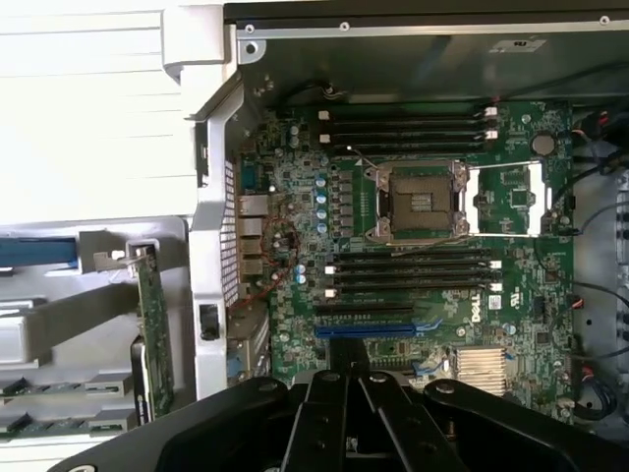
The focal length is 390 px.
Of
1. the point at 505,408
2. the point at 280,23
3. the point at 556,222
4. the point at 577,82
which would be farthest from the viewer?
the point at 556,222

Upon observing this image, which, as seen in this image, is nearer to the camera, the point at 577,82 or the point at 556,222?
the point at 577,82

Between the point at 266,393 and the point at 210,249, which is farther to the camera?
the point at 210,249

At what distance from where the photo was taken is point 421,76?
299 mm

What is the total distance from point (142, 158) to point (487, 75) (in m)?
0.312

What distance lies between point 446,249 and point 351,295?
0.324ft

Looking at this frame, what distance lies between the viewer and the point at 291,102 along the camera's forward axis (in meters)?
0.345

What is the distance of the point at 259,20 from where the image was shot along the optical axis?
0.668 ft

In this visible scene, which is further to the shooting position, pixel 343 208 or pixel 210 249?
pixel 343 208

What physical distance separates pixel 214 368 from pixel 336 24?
19.6cm

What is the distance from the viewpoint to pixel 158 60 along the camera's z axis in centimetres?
36.5

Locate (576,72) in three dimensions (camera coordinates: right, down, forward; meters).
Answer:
(0.202, -0.130, 0.295)

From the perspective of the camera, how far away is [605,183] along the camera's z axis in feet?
1.229

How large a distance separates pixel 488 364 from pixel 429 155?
0.202 metres

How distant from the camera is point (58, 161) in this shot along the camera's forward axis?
0.370 m

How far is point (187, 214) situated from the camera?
0.373 m

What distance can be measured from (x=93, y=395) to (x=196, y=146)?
0.916 feet

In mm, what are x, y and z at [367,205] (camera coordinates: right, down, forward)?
(49, -33, 360)

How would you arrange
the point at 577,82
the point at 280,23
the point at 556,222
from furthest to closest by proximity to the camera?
the point at 556,222
the point at 577,82
the point at 280,23

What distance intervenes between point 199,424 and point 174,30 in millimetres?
199

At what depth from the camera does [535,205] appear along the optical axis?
0.313 metres

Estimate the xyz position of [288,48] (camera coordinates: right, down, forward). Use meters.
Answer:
(-0.015, -0.110, 0.221)

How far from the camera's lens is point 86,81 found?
36.6cm
